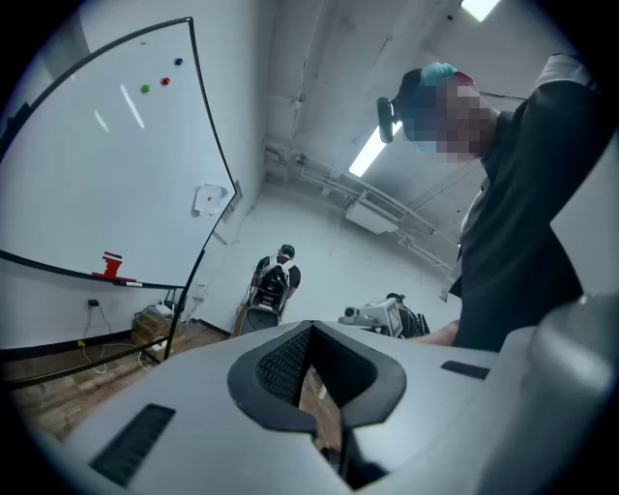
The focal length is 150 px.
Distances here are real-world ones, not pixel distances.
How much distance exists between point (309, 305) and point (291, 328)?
8.958 feet

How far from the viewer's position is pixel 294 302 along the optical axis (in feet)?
8.476

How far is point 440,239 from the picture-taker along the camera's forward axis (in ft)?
9.389

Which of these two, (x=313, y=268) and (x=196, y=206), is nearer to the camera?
(x=196, y=206)

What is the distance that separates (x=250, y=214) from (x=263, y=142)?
4.558ft

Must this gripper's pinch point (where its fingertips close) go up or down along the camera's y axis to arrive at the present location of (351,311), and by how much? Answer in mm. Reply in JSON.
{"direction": "down", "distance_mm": 61}

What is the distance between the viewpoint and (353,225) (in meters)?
3.307

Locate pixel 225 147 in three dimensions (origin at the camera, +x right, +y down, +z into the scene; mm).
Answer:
(-930, -1126, 1302)

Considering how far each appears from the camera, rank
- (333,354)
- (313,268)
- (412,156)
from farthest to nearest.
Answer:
1. (313,268)
2. (412,156)
3. (333,354)

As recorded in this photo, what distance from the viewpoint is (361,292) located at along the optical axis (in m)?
2.926

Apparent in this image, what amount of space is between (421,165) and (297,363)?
263.4 cm

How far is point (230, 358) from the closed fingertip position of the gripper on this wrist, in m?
0.070

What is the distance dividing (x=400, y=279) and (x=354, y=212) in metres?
2.063

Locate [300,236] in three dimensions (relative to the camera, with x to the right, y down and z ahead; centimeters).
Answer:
(-18.5, -24.3, 294.7)

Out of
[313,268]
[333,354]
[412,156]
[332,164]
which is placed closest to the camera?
[333,354]

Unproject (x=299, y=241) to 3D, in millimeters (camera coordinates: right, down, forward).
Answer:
(-203, -143, 2913)

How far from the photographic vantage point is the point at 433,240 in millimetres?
3024

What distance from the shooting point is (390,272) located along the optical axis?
10.558 feet

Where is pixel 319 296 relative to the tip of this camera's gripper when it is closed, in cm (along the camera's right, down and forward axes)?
(18.9, 87.3, 260.9)

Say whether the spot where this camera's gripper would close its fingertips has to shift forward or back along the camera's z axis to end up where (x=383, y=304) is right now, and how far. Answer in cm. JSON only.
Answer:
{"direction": "forward", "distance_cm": 11.1}

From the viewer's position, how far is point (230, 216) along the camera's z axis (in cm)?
222.5

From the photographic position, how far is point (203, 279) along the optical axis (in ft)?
7.324

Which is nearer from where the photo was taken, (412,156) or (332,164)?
(412,156)

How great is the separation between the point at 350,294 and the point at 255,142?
3.202m

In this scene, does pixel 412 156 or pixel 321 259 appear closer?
pixel 412 156

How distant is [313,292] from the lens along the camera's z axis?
8.900 ft

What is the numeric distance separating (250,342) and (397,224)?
3317 millimetres
